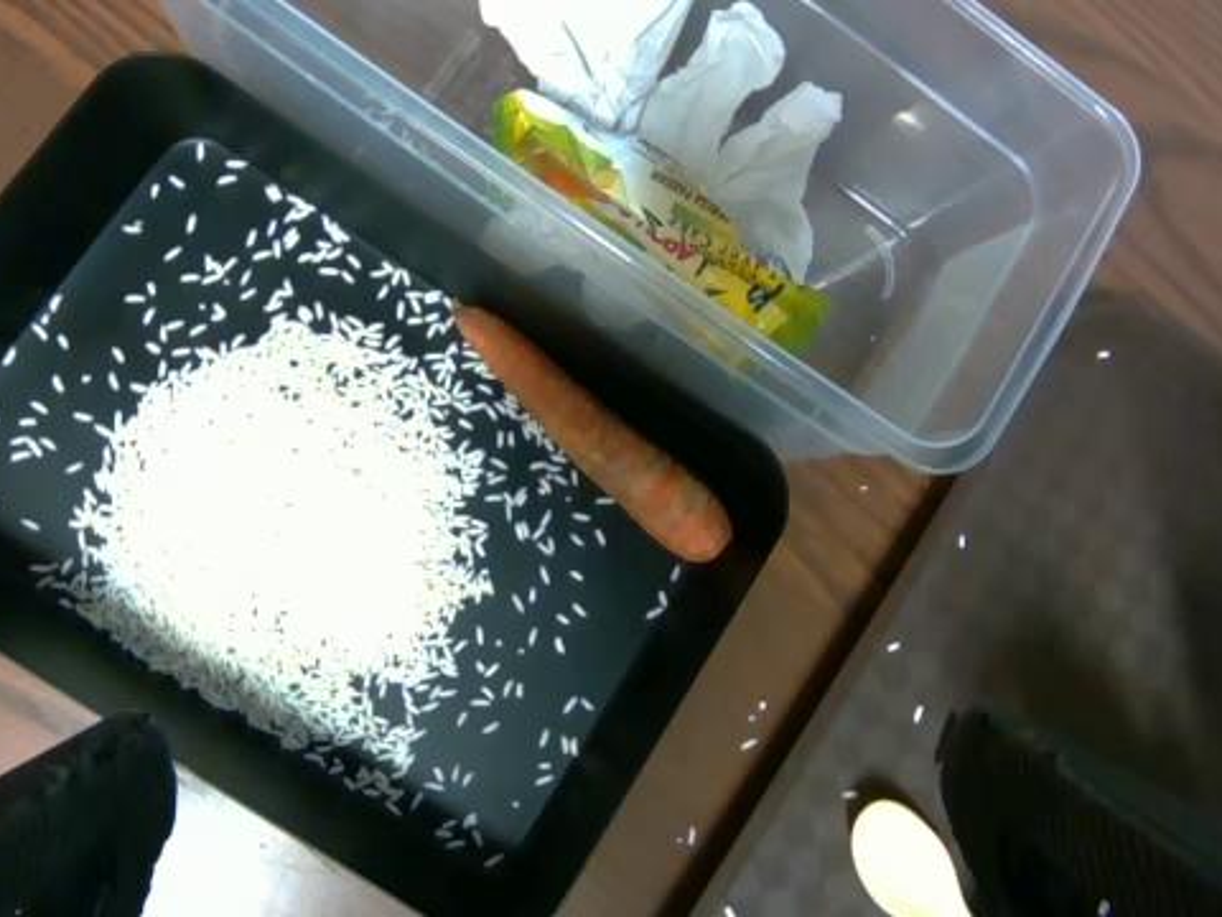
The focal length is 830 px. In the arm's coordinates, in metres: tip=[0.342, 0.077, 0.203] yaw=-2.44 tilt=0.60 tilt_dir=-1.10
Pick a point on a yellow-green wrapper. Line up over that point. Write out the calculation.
Yellow-green wrapper: at (604, 169)
Where the gripper would land: (456, 625)
Gap right in the picture: about 0.041 m
Gap up in the picture: about 0.150 m
Picture right, in the arm's axes = (cos(yaw), sin(yaw)) = (cos(-2.44), sin(-2.44)) = (-0.764, -0.645)
Picture up, in the arm's axes = (-sin(yaw), cos(yaw)) = (0.645, -0.764)
Move = gap right * picture right + gap up * picture up = 0.041 * (-0.764, -0.645) + 0.150 * (0.645, -0.764) = (0.065, -0.141) m
Target = tip + move = (0.342, 0.077) + (0.065, -0.141) = (0.407, -0.064) m
Distance to move = sqrt(0.065^2 + (-0.141)^2) = 0.155 m
Already lined up (within 0.02 m)? 0.155 >= 0.02, so no
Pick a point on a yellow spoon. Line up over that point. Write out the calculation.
Yellow spoon: at (897, 852)
Where the gripper would land: (456, 625)
Gap right in the picture: about 0.165 m
Gap up in the picture: about -0.083 m
Picture right, in the arm's axes = (cos(yaw), sin(yaw)) = (cos(-2.44), sin(-2.44)) = (-0.764, -0.645)
Picture up, in the arm's axes = (-sin(yaw), cos(yaw)) = (0.645, -0.764)
Move = gap right * picture right + gap up * picture up = 0.165 * (-0.764, -0.645) + (-0.083) * (0.645, -0.764) = (-0.180, -0.043) m
Target = tip + move = (0.342, 0.077) + (-0.180, -0.043) = (0.162, 0.034) m
Distance to move = sqrt((-0.180)^2 + (-0.043)^2) = 0.185 m
Already lined up (within 0.02 m)? 0.185 >= 0.02, so no
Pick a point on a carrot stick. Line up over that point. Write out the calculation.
Carrot stick: at (673, 505)
Where the gripper would land: (456, 625)
Gap right in the picture: about 0.073 m
Gap up in the picture: about 0.043 m
Picture right, in the arm's axes = (cos(yaw), sin(yaw)) = (cos(-2.44), sin(-2.44)) = (-0.764, -0.645)
Picture up, in the arm's axes = (-sin(yaw), cos(yaw)) = (0.645, -0.764)
Move = gap right * picture right + gap up * picture up = 0.073 * (-0.764, -0.645) + 0.043 * (0.645, -0.764) = (-0.028, -0.080) m
Target = tip + move = (0.342, 0.077) + (-0.028, -0.080) = (0.314, -0.003) m
Distance to move = sqrt((-0.028)^2 + (-0.080)^2) = 0.085 m
Already lined up (within 0.02 m)? 0.085 >= 0.02, so no
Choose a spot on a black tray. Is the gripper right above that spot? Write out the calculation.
Black tray: at (156, 103)
Where the gripper would land: (456, 625)
Gap right in the picture: about -0.110 m
Gap up in the picture: about 0.179 m
Picture right, in the arm's axes = (cos(yaw), sin(yaw)) = (cos(-2.44), sin(-2.44)) = (-0.764, -0.645)
Picture up, in the arm's axes = (-sin(yaw), cos(yaw)) = (0.645, -0.764)
Move = gap right * picture right + gap up * picture up = -0.110 * (-0.764, -0.645) + 0.179 * (0.645, -0.764) = (0.199, -0.066) m
Target = tip + move = (0.342, 0.077) + (0.199, -0.066) = (0.541, 0.011) m
Distance to move = sqrt(0.199^2 + (-0.066)^2) = 0.210 m
Lined up (within 0.02 m)? 0.210 >= 0.02, so no
